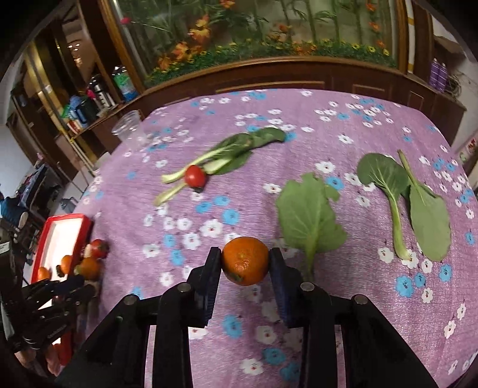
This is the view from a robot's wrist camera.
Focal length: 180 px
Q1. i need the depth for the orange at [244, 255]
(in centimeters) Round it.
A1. about 11 cm

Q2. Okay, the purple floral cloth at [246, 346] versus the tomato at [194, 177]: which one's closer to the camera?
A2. the purple floral cloth

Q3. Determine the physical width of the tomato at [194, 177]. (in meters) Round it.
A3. about 0.03 m

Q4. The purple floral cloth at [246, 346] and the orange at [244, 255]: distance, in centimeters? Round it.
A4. about 10 cm

